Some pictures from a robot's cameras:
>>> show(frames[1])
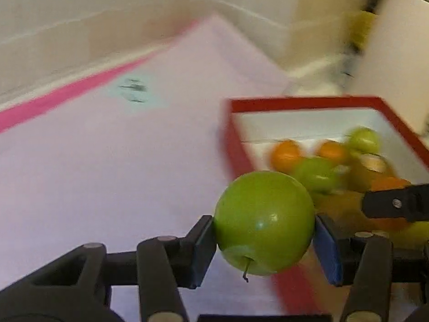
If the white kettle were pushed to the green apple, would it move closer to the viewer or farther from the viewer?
closer
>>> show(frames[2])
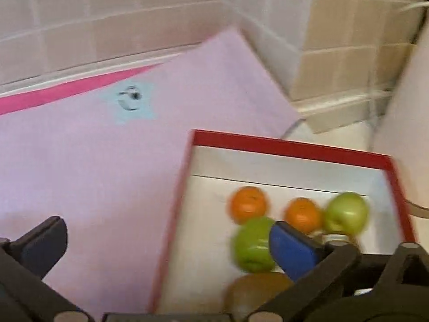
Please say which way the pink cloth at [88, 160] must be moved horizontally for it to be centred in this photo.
right
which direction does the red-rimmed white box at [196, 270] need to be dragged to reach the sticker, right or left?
left
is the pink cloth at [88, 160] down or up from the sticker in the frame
down
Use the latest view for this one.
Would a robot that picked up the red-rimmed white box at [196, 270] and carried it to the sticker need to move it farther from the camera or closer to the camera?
farther
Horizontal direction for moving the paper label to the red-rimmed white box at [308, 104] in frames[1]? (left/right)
right
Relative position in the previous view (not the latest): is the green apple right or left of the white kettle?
left
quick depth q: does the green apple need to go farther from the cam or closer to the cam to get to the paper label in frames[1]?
farther
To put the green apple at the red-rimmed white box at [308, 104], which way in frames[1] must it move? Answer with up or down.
up
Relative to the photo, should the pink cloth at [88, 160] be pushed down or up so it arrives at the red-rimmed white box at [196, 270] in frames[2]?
down
